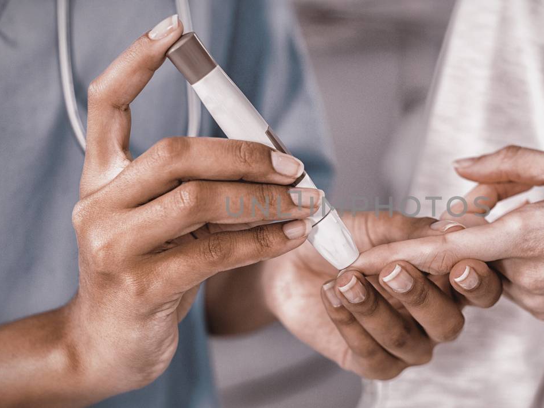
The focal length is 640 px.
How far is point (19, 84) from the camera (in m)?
0.318
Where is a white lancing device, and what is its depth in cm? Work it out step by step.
Location: (257, 131)
Edge pixels: (178, 39), (352, 262)
Size in pixels = √((352 - 178)² + (262 - 39)²) = 283 px
Actual size ≈ 10.8 cm
Depth = focal length × actual size / size in pixels = 640 × 10.8 / 283 = 24.4 cm
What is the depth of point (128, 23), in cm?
33.2
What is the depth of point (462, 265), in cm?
29.5
